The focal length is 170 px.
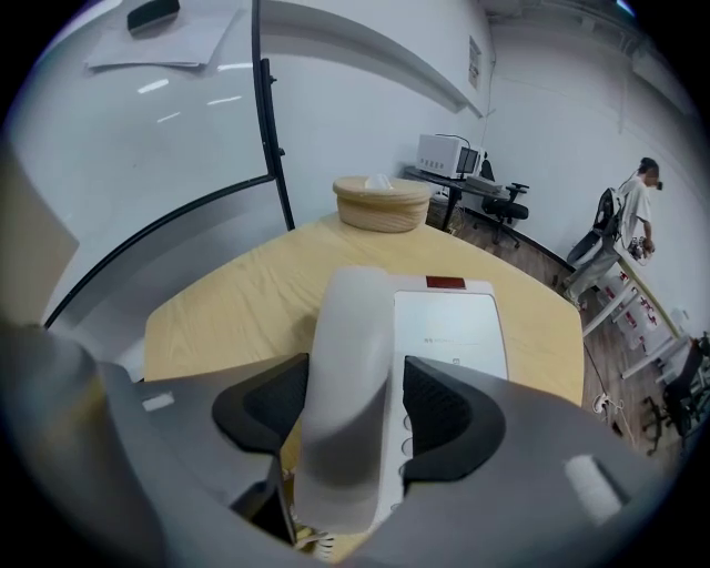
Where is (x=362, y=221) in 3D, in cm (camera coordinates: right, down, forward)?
(1.4, -12.4, 34.1)

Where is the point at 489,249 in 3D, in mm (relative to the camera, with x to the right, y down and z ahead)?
(1529, -354, 1597)

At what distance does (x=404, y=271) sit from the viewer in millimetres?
266

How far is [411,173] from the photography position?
36.68 inches

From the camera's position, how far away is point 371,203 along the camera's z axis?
1.004ft

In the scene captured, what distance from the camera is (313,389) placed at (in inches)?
3.74

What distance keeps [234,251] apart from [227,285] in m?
0.535

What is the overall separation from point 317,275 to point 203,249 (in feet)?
2.151

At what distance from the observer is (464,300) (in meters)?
0.148

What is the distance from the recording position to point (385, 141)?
0.900 metres

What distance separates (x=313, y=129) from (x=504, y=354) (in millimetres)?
968

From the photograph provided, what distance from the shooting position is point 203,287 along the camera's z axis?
25.7 cm

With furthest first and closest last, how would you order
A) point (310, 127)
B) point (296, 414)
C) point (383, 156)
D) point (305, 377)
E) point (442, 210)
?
1. point (442, 210)
2. point (383, 156)
3. point (310, 127)
4. point (305, 377)
5. point (296, 414)

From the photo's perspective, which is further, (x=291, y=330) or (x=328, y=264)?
(x=328, y=264)

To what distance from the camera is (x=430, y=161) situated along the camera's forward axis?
889 mm

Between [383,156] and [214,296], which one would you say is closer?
[214,296]

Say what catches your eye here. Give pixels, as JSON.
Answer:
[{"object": "white handset", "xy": [350, 377]}]

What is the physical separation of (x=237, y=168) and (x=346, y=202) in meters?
0.302
